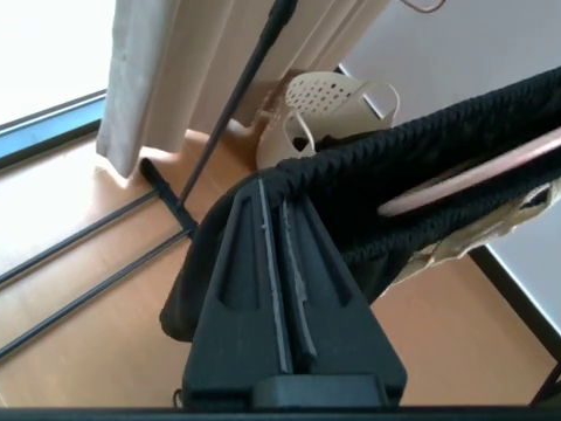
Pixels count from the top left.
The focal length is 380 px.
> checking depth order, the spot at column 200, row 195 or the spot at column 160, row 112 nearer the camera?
The spot at column 160, row 112.
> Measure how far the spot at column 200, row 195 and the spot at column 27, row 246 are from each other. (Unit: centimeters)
53.3 cm.
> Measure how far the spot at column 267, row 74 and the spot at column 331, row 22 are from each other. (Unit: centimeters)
23.4 cm.
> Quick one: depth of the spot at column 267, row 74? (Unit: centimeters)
118.8 cm.
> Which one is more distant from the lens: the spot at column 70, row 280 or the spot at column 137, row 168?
The spot at column 137, row 168.
